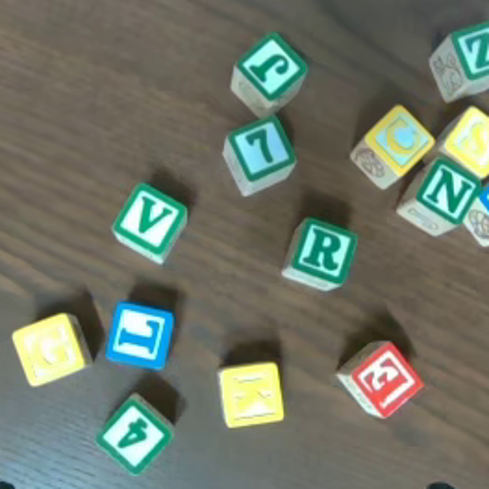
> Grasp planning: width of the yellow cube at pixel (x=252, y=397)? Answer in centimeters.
~3.0 cm.
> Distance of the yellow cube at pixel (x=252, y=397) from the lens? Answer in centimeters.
~31.4 cm.
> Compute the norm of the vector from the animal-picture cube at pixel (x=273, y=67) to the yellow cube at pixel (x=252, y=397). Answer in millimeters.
~178 mm.
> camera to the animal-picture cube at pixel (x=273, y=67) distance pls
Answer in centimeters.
~32.8 cm.
